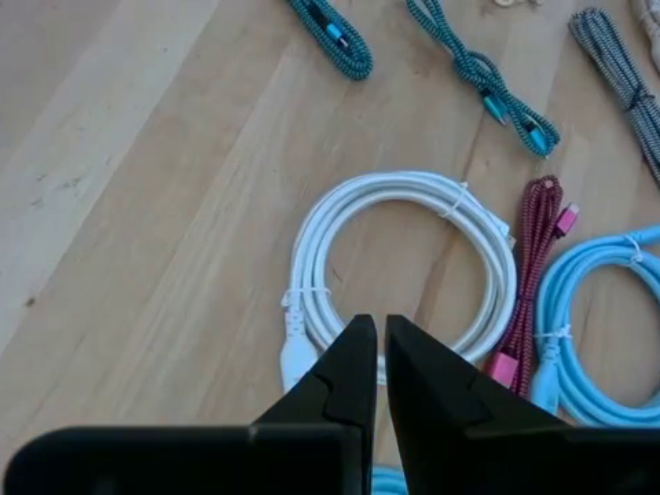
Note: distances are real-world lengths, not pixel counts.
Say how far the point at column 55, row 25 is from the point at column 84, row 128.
I'd say 6.3 centimetres.

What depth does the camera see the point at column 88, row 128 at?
About 23.9 centimetres.

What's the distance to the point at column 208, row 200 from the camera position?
Roughly 24.8 centimetres from the viewpoint.

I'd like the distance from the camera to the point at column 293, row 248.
25.2 centimetres, roughly.

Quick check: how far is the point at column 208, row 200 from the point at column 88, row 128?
roughly 7.3 centimetres

